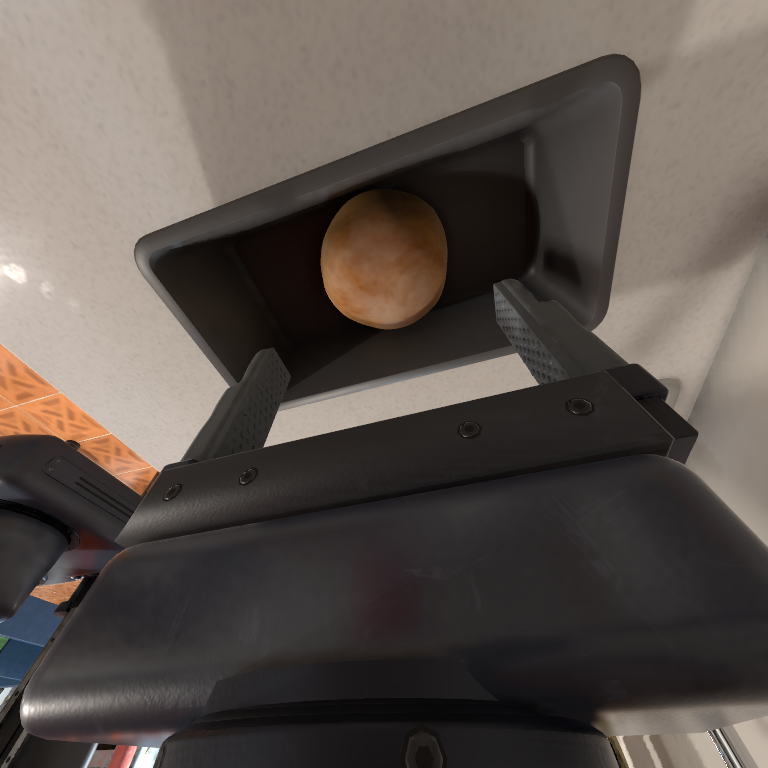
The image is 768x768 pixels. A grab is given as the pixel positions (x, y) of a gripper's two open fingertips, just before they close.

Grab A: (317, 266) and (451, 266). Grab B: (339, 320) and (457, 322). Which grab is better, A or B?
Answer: A

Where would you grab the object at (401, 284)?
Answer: [[317, 261], [452, 260]]

